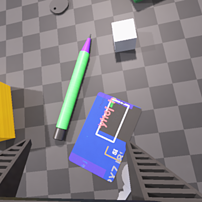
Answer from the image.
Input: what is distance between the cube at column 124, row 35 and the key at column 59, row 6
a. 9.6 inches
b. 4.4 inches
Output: b.
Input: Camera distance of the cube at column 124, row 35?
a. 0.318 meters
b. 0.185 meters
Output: b.
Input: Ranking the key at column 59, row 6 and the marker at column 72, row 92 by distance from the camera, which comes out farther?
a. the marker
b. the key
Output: b.
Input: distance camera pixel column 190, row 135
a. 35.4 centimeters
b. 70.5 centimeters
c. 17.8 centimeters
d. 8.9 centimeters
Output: c.
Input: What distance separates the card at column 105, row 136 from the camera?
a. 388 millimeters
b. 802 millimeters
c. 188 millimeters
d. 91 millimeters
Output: c.
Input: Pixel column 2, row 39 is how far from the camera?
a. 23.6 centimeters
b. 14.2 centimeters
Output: a.
